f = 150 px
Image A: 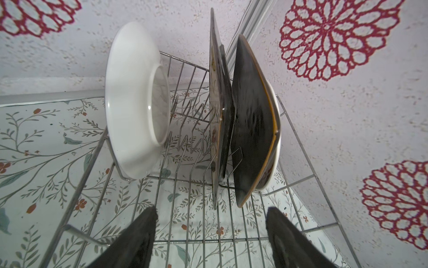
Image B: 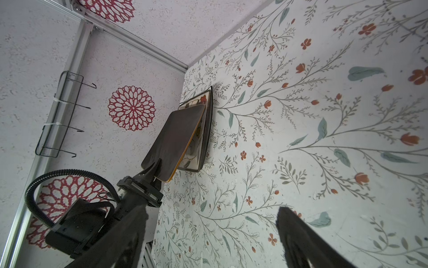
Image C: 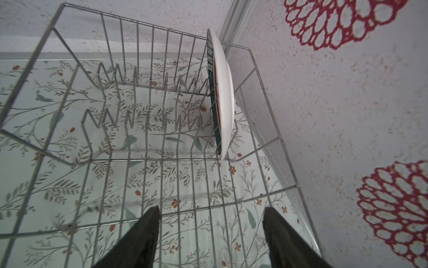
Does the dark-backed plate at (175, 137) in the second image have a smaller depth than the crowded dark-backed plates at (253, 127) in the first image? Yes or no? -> no
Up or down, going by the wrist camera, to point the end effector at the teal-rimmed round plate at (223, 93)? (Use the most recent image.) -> up
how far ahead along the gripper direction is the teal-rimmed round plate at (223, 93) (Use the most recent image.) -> 112 mm
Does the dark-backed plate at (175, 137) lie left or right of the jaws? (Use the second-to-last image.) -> left
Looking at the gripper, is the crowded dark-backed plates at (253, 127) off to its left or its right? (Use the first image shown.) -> right
